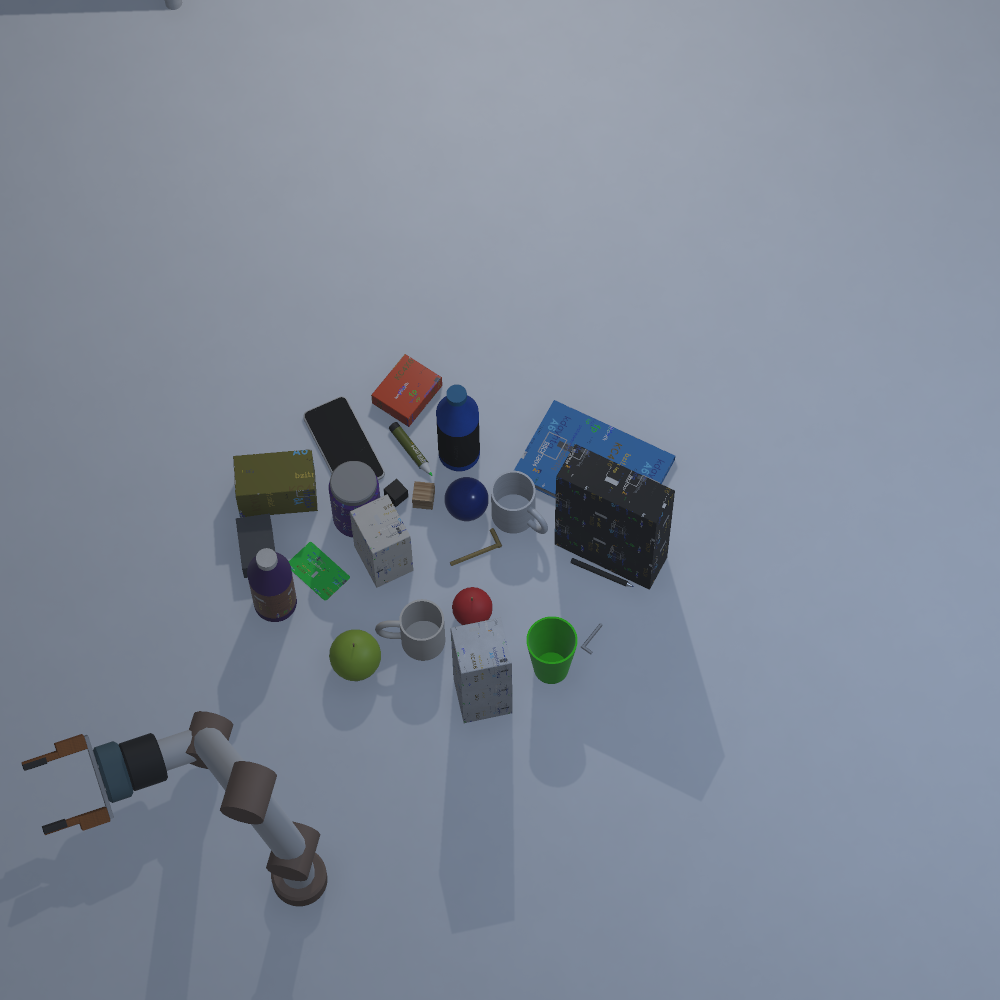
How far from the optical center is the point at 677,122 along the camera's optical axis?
4.604 m

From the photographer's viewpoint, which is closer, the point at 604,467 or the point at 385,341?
the point at 604,467

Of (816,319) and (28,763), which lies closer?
(28,763)

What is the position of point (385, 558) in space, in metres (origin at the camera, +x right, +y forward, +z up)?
(-0.168, 4.188, -0.086)

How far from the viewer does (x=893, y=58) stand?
465.2 cm

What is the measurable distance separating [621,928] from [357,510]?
71.5 centimetres

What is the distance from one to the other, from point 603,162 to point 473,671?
3.250 feet

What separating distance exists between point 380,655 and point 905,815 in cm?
79.3

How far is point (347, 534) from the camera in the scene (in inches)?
168.89

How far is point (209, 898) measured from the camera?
13.347ft

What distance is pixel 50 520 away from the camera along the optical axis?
14.162 feet

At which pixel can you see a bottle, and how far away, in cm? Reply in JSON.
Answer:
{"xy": [458, 429], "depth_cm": 421.8}

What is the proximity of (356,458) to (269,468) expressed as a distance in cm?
15.2

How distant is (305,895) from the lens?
4.033 metres

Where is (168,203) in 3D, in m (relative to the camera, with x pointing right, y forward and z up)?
(-0.527, 4.547, 0.471)

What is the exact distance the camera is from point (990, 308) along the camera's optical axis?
4458 mm

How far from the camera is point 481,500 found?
4.266m

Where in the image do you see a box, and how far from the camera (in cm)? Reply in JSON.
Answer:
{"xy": [382, 540], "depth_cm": 416.0}

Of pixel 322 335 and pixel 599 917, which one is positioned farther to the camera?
pixel 322 335
